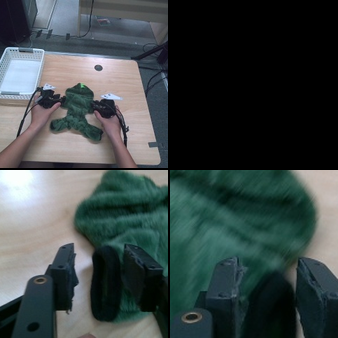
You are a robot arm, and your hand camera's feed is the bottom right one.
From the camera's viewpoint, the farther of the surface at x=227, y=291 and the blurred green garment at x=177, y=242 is the blurred green garment at x=177, y=242.
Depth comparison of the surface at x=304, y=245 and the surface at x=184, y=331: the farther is the surface at x=304, y=245.
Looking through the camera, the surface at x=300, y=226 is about 6 in away.
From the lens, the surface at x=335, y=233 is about 6 in away.
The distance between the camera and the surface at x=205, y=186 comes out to 7 in.
